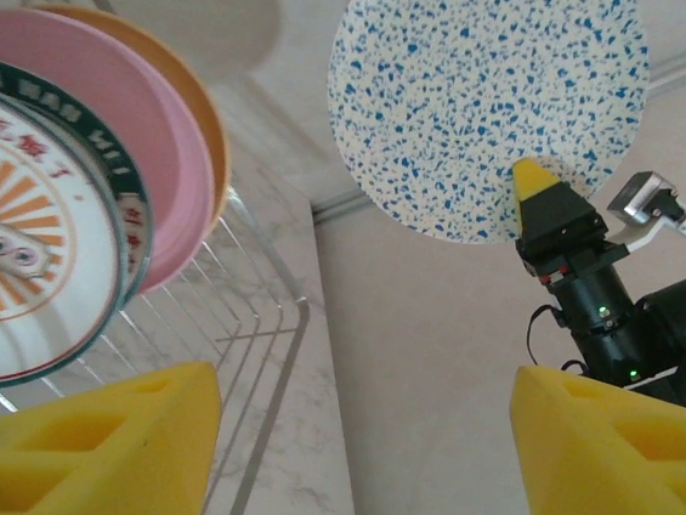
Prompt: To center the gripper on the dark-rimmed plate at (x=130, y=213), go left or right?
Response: Left

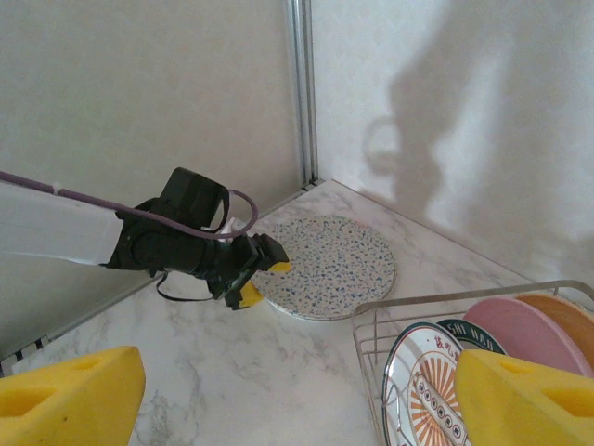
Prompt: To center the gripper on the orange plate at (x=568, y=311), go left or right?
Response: Right

